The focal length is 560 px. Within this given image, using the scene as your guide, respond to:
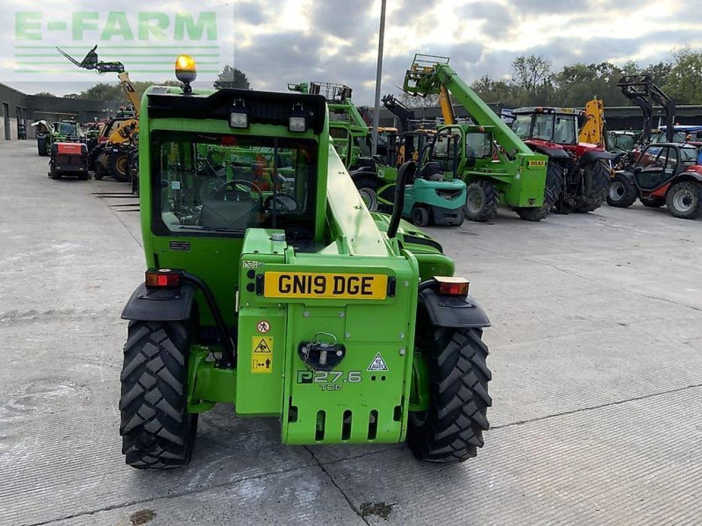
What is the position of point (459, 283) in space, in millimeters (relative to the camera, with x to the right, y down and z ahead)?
(605, 114, 3139)

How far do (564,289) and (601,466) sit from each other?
427cm

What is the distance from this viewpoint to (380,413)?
2.77 metres

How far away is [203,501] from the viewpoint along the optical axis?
2.82m

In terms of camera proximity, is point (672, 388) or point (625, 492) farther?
point (672, 388)

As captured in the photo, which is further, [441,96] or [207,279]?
[441,96]

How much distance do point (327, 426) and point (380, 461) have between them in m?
0.71

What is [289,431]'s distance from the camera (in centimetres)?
270

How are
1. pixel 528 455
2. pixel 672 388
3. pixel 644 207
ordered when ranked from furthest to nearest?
pixel 644 207, pixel 672 388, pixel 528 455

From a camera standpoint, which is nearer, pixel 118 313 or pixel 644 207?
pixel 118 313

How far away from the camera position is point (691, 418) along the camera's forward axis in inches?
159

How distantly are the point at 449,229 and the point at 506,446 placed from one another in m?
8.53

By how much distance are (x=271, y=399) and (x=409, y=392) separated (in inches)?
27.1

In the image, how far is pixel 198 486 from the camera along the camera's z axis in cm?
293

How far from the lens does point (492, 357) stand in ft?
16.1

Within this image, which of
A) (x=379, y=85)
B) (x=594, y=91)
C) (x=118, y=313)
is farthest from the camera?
(x=594, y=91)

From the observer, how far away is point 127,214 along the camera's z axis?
11.9m

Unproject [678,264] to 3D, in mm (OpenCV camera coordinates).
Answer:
(5398, 23, 9312)

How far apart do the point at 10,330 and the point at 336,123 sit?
8.86 metres

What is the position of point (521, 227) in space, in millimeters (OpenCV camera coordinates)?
(3833, -809, 12703)

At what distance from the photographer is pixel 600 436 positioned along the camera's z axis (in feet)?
12.2

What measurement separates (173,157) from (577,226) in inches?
461

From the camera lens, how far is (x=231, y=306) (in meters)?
3.64
